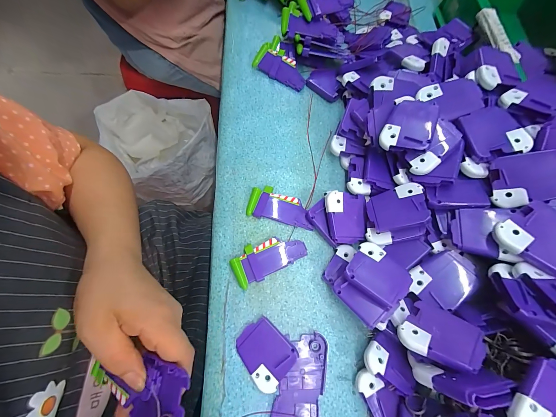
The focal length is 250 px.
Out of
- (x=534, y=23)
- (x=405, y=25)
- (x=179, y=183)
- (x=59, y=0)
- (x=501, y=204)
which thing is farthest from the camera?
(x=59, y=0)

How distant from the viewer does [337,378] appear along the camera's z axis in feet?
0.875

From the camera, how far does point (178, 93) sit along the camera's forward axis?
2.463 feet

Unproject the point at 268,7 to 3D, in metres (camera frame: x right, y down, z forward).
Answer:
(-0.017, -0.368, 0.451)

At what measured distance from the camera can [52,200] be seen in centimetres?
25.1

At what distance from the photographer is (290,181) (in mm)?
340

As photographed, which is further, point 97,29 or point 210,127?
point 97,29

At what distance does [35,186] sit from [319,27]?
0.424 metres

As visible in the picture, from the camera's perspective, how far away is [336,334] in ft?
0.918

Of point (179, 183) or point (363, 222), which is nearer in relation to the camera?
point (363, 222)

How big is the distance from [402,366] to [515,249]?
0.152 metres

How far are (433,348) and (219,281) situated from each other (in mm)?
224

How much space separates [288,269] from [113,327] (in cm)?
18.1

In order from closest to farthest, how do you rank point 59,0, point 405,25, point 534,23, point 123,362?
point 123,362 < point 405,25 < point 534,23 < point 59,0

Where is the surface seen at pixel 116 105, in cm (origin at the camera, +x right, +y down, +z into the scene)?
(-49.9, -32.0, 76.4)

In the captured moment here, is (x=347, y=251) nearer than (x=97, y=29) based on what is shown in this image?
Yes

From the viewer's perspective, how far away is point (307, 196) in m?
0.334

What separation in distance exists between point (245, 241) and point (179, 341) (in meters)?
0.140

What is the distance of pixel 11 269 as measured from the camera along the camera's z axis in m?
0.191

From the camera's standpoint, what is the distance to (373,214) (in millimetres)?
289

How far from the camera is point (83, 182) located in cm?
27.7

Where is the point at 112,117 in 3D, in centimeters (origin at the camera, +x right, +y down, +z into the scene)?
(-51.8, -28.6, 77.3)

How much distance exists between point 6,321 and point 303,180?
0.311 meters
